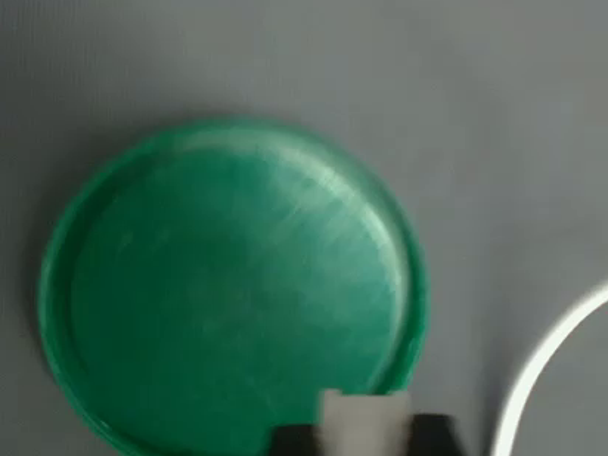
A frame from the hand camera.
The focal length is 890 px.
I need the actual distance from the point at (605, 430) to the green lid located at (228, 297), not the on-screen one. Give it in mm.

about 101 mm

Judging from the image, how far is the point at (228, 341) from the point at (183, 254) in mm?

about 23 mm

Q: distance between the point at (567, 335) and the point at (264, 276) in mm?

about 76 mm

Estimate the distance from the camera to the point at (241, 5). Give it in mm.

about 194 mm

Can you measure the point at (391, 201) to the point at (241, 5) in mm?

about 55 mm

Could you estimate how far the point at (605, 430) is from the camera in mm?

about 224 mm

